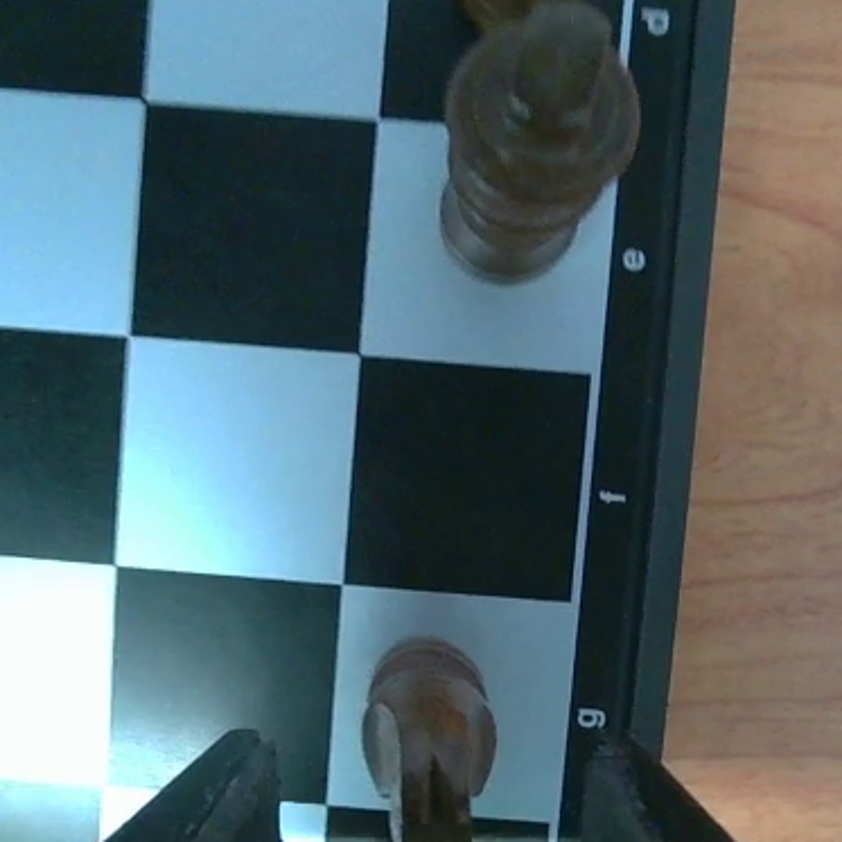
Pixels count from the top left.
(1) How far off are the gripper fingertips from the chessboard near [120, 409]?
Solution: Distance is 66 mm.
